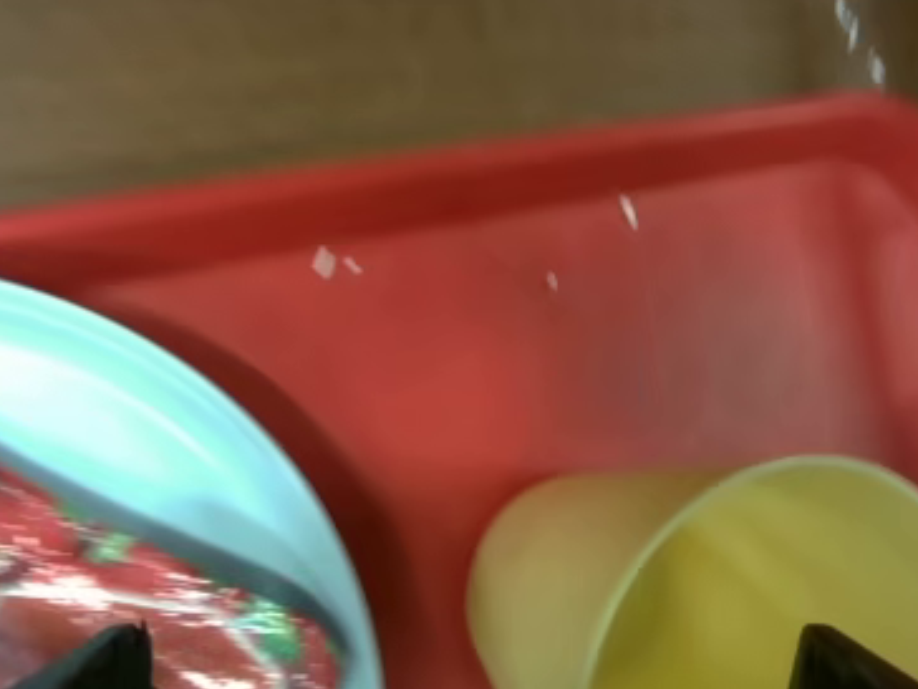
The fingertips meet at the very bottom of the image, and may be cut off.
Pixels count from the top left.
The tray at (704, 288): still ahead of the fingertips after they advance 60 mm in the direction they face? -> Yes.
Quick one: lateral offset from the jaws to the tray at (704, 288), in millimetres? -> right 60
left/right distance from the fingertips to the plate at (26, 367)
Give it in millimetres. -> left 86
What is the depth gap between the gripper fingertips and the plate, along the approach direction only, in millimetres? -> 71
